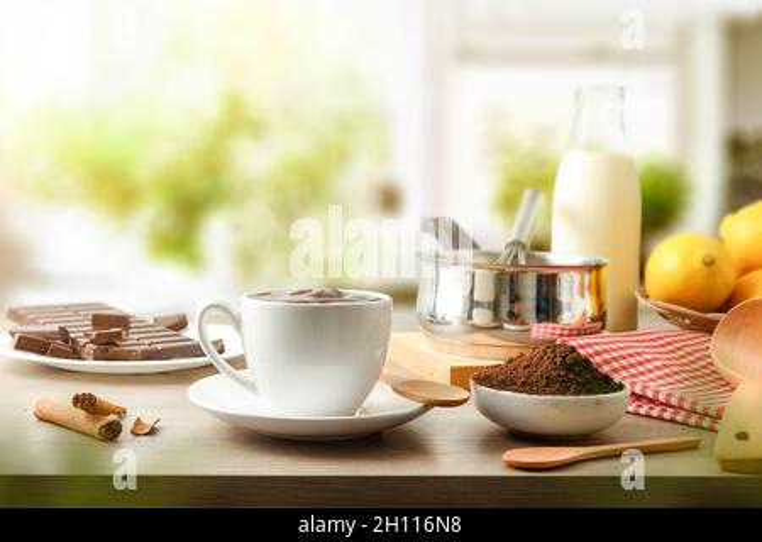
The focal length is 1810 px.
(1) Please tell me how long the hot chocolate in cup at <307, 348> is. I need it in inches.
Solution: approximately 4.7 inches
(2) For the glass milk bottle at <601, 200>, is its width over 5 inches? Write 1 for yes and 0 for no.
Solution: 0
(3) How wide does the hot chocolate in cup at <307, 348> measure? I need it in inches.
Solution: approximately 3.3 inches
